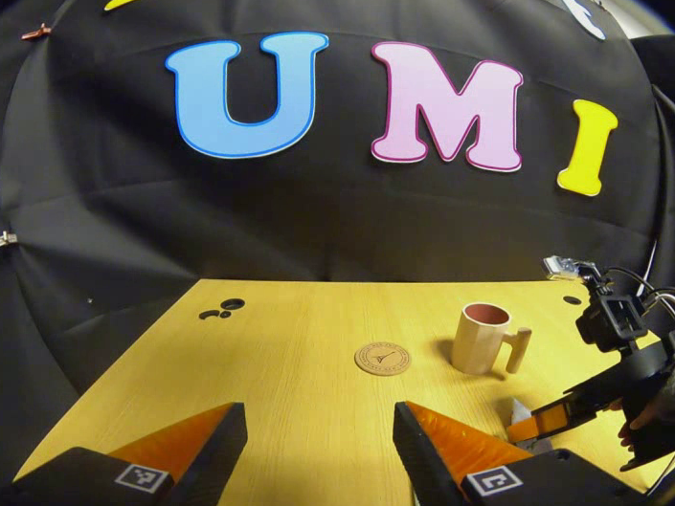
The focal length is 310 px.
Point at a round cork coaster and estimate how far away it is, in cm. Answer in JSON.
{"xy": [382, 357], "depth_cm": 46.0}
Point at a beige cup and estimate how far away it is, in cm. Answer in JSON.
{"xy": [480, 340], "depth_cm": 38.2}
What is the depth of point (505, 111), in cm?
49.0
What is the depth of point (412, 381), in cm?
40.4
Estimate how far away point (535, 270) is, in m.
0.698
